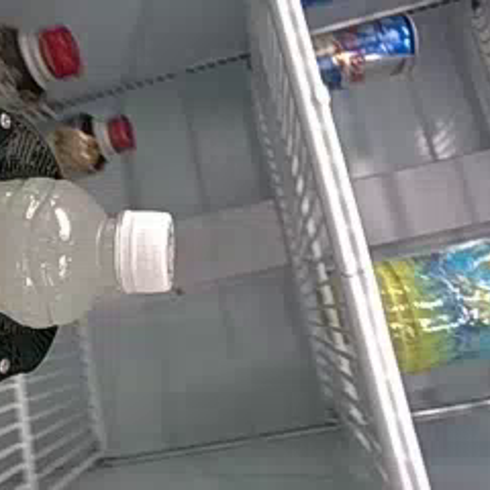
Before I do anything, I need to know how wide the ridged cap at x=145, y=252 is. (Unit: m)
I'd put it at 0.022m.
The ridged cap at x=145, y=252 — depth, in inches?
Maybe 6.1in.
